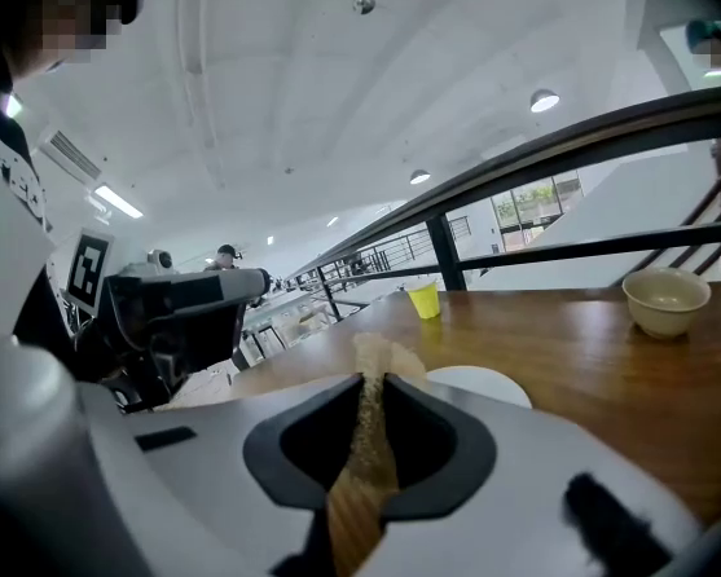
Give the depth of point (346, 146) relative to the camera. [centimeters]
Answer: 374.7 cm from the camera.
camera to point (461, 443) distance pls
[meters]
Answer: Roughly 0.046 m.
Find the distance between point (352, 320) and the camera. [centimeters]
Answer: About 60.8 cm.
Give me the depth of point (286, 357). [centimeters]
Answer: Approximately 49.7 cm.
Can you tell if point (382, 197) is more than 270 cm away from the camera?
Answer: Yep
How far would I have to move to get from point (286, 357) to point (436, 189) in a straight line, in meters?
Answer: I'd say 0.614 m.
